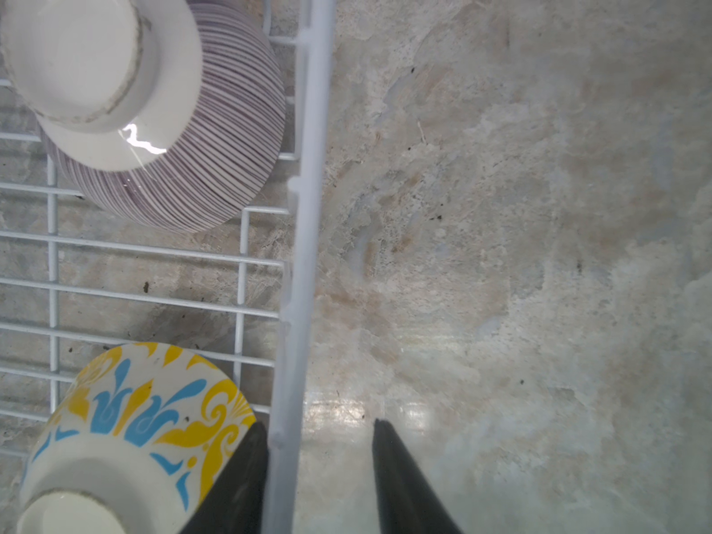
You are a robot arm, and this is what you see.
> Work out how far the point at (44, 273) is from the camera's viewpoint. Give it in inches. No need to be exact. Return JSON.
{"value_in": 7}
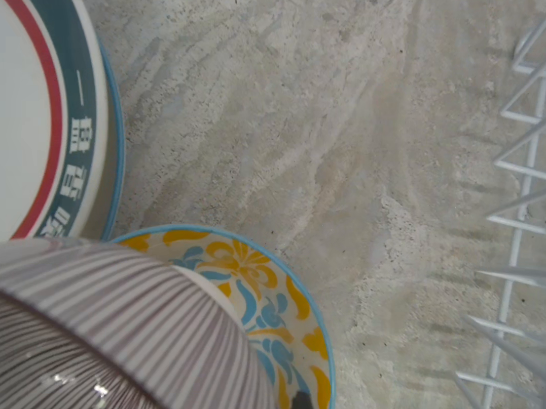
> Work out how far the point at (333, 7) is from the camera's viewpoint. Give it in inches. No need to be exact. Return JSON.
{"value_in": 8}
